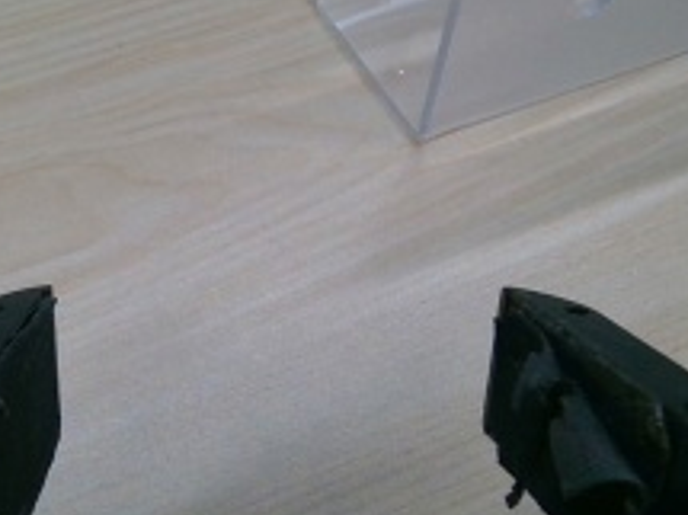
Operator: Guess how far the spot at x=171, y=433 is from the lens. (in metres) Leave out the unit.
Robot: 0.128
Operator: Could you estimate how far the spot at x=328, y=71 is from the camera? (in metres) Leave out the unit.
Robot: 0.192
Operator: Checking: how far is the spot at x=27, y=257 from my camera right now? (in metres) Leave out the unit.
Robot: 0.148
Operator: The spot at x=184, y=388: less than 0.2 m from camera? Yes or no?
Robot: yes
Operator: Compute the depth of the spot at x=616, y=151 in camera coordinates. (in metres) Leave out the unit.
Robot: 0.182
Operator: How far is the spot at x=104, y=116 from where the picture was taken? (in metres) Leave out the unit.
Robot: 0.176
